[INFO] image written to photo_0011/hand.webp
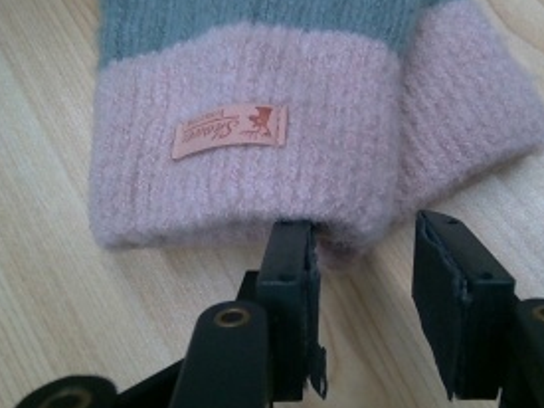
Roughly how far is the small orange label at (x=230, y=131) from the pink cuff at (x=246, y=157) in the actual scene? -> Taking depth into account, the small orange label at (x=230, y=131) and the pink cuff at (x=246, y=157) are 0.8 cm apart.
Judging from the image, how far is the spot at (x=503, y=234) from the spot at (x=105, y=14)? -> The distance separating the spot at (x=503, y=234) and the spot at (x=105, y=14) is roughly 13.4 cm.
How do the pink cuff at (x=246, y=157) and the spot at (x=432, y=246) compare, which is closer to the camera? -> Between the pink cuff at (x=246, y=157) and the spot at (x=432, y=246), the one more in the foreground is the spot at (x=432, y=246).
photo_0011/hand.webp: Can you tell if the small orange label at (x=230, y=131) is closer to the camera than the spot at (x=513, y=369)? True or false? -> false
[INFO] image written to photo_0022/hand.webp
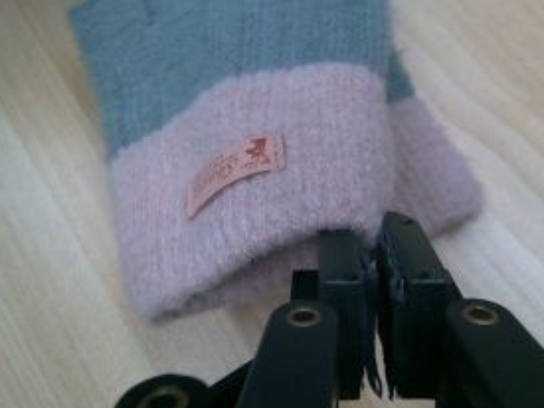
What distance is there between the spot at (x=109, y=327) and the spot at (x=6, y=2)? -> The spot at (x=6, y=2) lies at a distance from the spot at (x=109, y=327) of about 14.9 cm.
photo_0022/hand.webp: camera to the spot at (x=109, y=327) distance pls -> The spot at (x=109, y=327) is at a depth of 15.7 cm.
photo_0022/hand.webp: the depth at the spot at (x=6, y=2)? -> The spot at (x=6, y=2) sits 20.3 cm from the camera.
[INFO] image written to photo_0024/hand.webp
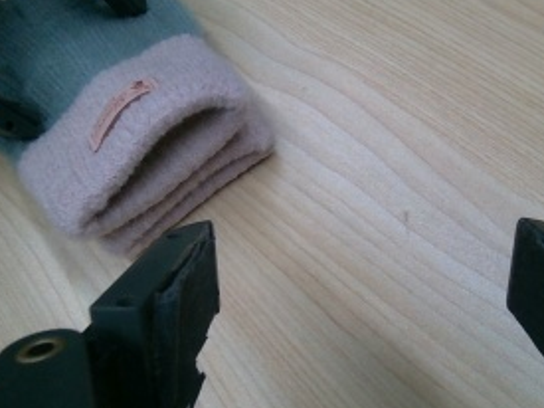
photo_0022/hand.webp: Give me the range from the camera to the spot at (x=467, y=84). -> The camera sees the spot at (x=467, y=84) at a depth of 17.1 cm.
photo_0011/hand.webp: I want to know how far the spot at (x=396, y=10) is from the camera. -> The z-distance from the camera to the spot at (x=396, y=10) is 11.4 cm.
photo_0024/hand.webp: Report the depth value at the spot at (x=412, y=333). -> The distance between the camera and the spot at (x=412, y=333) comes out to 14.2 cm.
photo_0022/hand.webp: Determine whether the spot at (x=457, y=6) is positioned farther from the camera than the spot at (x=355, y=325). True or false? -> true
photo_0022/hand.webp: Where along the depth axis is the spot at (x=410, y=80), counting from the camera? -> The distance from the camera to the spot at (x=410, y=80) is 17.3 cm.
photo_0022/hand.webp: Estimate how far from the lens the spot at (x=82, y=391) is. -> The spot at (x=82, y=391) sits 15.2 cm from the camera.
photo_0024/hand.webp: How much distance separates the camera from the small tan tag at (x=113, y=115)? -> The small tan tag at (x=113, y=115) is at a depth of 15.4 cm.
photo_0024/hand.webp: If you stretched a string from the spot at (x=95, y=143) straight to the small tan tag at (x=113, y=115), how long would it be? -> Taking depth into account, the spot at (x=95, y=143) and the small tan tag at (x=113, y=115) are 1.1 cm apart.
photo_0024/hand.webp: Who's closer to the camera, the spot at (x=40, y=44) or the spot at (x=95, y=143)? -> Measured from the camera, the closer of the spot at (x=40, y=44) and the spot at (x=95, y=143) is the spot at (x=95, y=143).
